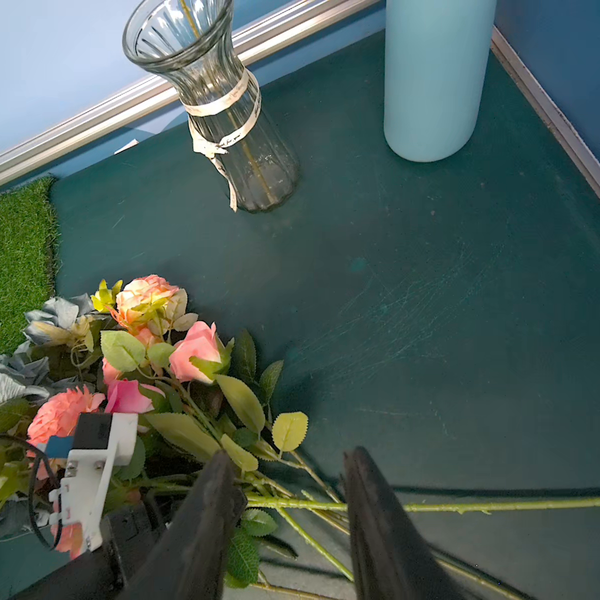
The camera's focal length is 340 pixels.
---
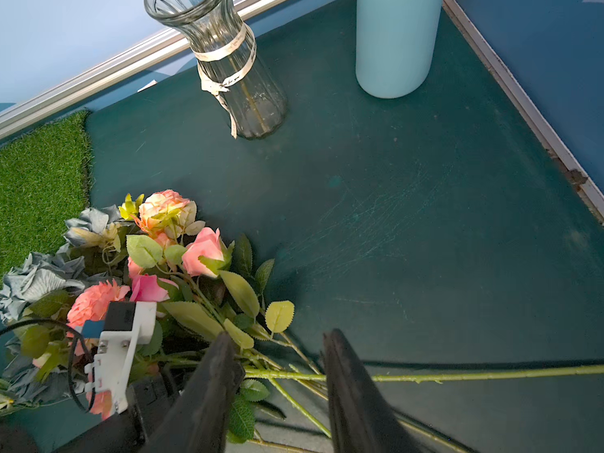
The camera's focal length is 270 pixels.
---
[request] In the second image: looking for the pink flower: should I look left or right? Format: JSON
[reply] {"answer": "left"}
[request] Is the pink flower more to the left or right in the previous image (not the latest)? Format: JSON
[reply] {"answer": "left"}
